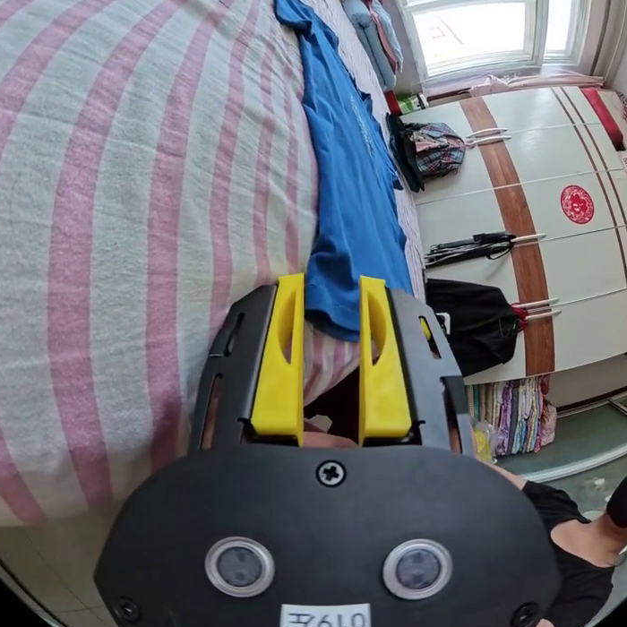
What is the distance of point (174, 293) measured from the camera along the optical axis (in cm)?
11.0

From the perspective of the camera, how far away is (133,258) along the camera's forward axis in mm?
89

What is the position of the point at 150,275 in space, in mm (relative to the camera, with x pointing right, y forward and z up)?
(-73, 97, 15)

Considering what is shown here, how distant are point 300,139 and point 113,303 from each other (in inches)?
10.03

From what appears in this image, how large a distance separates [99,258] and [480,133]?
9.537ft

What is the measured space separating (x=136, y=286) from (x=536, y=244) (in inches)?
100.77

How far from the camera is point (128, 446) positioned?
3.28 inches

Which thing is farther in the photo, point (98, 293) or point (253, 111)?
point (253, 111)

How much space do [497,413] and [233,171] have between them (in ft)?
8.899

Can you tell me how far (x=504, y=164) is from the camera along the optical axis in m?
1.645

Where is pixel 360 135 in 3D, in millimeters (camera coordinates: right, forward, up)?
(103, 459, 388)

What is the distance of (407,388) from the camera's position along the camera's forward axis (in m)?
0.075

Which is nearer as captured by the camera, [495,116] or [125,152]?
[125,152]

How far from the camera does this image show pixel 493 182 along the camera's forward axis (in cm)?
172.0

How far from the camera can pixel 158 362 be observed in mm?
102

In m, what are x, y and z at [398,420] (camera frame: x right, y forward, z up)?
(0.024, 0.067, -0.031)

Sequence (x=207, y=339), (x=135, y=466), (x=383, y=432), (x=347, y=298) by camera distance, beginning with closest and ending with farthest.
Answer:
(x=383, y=432), (x=135, y=466), (x=207, y=339), (x=347, y=298)

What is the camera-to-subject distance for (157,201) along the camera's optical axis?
97mm

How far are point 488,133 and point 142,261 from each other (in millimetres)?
2917

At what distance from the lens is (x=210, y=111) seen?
12.0 cm

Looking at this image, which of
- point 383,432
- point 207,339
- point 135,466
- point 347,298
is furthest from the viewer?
point 347,298

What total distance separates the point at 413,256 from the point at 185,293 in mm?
978
